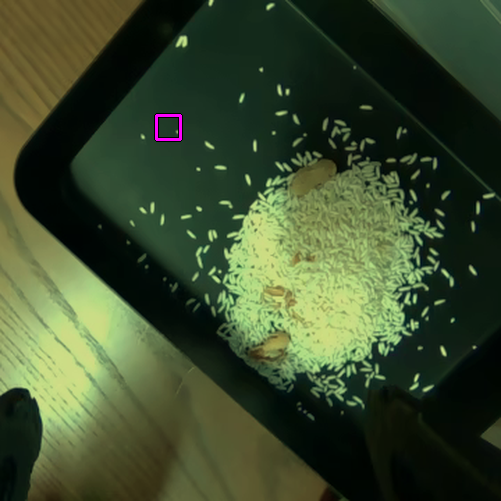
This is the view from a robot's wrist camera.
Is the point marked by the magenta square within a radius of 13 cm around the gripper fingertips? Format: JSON {"estimate": false}
